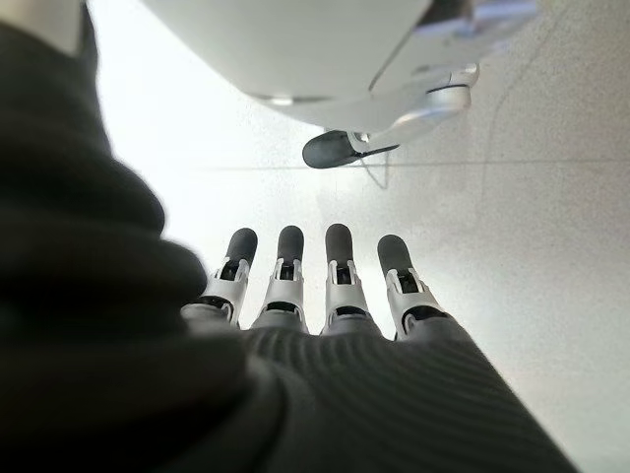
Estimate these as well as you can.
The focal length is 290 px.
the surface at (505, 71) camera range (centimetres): 44.0
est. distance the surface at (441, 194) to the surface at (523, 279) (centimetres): 20.0
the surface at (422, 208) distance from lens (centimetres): 47.5
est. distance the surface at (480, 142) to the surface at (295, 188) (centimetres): 29.7
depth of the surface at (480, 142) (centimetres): 45.4
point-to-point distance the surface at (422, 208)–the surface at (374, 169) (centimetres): 10.0
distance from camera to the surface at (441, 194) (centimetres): 46.8
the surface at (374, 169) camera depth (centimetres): 47.4
